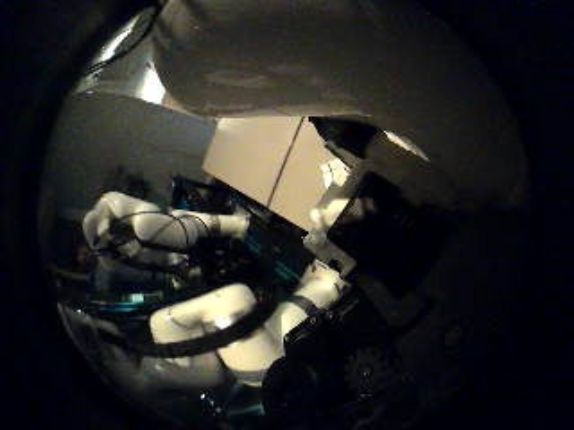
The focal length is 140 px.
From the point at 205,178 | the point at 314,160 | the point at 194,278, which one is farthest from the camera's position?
the point at 205,178

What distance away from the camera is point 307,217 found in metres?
0.390

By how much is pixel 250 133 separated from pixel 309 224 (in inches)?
21.70

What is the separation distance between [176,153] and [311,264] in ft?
7.731

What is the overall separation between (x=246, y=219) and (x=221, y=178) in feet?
1.038

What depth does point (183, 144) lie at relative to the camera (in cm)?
159.6

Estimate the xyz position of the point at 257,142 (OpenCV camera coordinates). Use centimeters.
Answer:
(-12.7, -31.7, 56.9)

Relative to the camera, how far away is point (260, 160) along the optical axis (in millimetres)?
537

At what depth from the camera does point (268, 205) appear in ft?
1.597

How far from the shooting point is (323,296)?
0.309 metres

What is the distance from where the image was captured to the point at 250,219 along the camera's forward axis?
608 millimetres

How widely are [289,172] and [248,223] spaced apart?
30.6 centimetres

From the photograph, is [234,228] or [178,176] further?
[178,176]

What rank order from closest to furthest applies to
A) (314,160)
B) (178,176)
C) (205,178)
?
(314,160) < (178,176) < (205,178)

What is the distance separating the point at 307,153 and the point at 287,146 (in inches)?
3.72

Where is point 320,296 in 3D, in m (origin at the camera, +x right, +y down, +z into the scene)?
(0.089, 0.215, 0.303)

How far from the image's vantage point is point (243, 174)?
59.7 cm

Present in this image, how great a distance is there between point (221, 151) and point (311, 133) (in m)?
0.637

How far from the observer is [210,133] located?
1.773m

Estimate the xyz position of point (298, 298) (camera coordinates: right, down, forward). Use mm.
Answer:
(31, 201, 281)

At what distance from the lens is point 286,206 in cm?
43.9

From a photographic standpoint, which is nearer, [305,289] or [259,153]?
[305,289]

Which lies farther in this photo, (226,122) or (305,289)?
(226,122)
